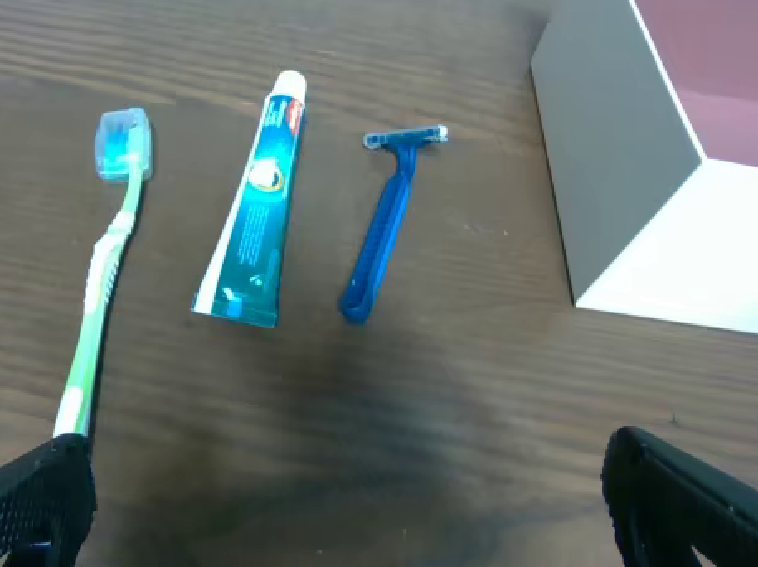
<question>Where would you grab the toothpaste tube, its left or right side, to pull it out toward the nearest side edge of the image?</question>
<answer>left</answer>
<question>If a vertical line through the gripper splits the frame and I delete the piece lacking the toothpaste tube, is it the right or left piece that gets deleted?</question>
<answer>right</answer>
